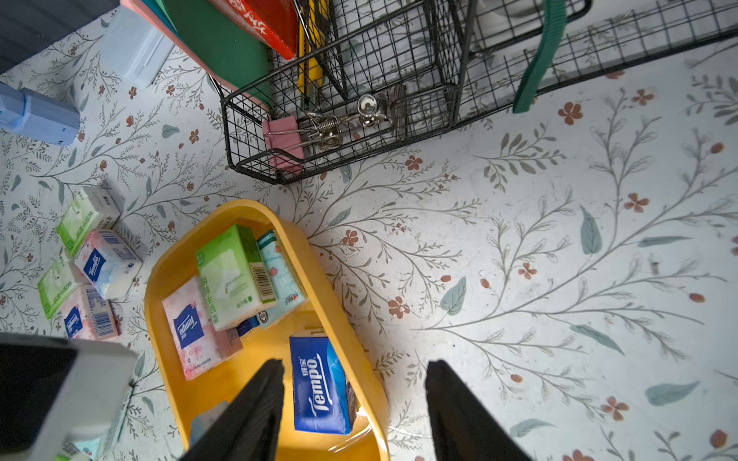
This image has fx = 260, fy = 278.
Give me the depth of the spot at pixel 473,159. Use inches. 9.3 inches
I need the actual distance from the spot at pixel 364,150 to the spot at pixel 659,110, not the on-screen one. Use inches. 9.2 inches
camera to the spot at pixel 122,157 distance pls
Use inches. 15.1 inches
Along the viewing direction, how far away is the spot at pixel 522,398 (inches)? 8.2 inches
